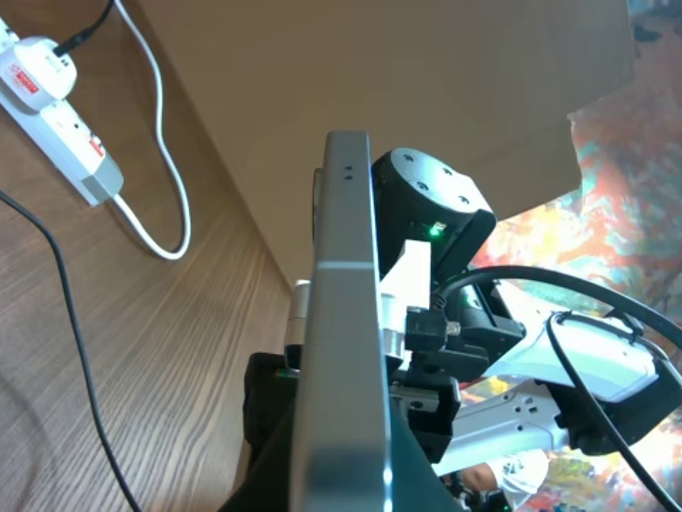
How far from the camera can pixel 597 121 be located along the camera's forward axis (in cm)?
227.8

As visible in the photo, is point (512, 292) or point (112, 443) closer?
point (512, 292)

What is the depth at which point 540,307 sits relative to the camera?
351mm

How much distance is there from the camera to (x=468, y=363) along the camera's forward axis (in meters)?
0.289

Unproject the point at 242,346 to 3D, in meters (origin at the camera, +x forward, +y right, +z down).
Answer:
(0.662, -0.142, 0.130)

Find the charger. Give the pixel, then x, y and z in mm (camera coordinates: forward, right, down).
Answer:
[33,71], at (367, -248, -148)

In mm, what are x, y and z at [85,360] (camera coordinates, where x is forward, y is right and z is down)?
(371, -207, 85)

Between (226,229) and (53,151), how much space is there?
1.187ft

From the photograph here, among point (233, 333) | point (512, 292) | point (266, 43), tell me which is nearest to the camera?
point (512, 292)

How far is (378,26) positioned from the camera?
0.791 m

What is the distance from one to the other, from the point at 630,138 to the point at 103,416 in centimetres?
265.3

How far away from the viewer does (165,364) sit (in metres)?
0.474

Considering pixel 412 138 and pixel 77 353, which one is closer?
pixel 77 353

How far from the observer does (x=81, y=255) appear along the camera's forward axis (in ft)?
1.369

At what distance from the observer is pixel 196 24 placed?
0.774 m

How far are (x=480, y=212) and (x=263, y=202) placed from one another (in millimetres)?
714

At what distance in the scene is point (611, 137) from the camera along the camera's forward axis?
2305 millimetres

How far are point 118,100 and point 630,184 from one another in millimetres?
2542
